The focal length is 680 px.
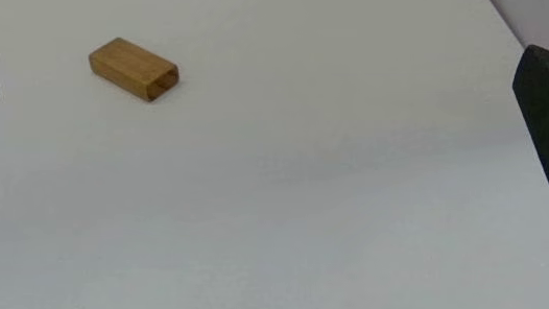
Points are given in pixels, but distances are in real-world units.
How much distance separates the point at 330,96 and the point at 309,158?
5.5cm

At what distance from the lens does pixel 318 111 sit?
0.41 m

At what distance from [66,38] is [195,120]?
5.49 inches

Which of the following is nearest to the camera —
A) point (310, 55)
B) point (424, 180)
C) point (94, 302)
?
point (94, 302)

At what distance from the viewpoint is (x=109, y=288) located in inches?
12.48

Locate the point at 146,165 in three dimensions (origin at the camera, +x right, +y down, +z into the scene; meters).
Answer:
(-0.073, 0.006, 0.377)

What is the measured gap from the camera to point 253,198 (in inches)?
14.15

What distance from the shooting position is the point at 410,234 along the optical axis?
1.125 ft

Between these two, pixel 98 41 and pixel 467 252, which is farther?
pixel 98 41

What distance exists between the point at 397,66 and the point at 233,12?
128 millimetres

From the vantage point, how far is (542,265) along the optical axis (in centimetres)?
32.9

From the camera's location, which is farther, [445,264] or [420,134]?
[420,134]

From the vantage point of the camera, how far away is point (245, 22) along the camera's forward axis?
0.48m

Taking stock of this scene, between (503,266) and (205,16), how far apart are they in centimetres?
27.1

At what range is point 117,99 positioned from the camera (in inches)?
16.51

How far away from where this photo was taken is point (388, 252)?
334 mm

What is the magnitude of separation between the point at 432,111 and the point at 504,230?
9.1 cm

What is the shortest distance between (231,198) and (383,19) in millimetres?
197

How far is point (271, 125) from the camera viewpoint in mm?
401

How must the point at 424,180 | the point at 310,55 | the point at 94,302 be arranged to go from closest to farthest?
the point at 94,302
the point at 424,180
the point at 310,55

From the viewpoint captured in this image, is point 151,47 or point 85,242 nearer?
point 85,242

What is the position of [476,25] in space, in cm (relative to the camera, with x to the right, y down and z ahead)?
(13.7, -8.9, 47.5)

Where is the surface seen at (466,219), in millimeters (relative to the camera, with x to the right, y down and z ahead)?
(93, 31, 350)
